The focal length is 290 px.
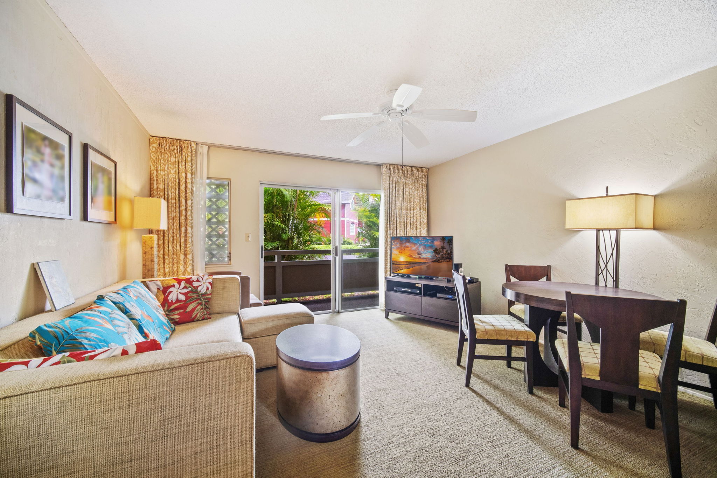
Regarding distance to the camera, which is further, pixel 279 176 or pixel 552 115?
pixel 279 176

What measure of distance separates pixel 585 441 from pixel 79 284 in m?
3.27

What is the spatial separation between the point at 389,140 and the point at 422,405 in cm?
296

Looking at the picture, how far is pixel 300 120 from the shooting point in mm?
3090

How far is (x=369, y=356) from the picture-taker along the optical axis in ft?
9.41

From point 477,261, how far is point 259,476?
3.67 metres

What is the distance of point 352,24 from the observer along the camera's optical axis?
172 cm

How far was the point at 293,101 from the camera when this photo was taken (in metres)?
2.65

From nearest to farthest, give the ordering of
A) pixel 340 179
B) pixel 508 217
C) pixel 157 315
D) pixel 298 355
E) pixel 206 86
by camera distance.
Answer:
1. pixel 298 355
2. pixel 157 315
3. pixel 206 86
4. pixel 508 217
5. pixel 340 179

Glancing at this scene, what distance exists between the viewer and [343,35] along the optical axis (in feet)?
5.94

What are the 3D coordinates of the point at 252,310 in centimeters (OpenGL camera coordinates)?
(-101, -68, -277)

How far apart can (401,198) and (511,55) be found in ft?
10.1

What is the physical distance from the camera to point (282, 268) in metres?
5.08

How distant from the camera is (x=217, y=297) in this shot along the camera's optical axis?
268 centimetres

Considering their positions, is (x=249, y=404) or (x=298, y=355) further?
(x=298, y=355)

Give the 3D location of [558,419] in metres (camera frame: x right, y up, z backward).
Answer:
(1.28, -1.16, -1.87)

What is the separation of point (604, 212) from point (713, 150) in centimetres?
79

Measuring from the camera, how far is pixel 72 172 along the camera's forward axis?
1.83 metres

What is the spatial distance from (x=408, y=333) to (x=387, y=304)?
0.82 meters

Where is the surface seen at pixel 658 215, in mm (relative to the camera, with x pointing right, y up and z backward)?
(2469, 196, -2400)

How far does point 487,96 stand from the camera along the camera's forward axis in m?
2.55

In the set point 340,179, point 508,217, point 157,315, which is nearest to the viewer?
point 157,315

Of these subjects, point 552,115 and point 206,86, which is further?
point 552,115
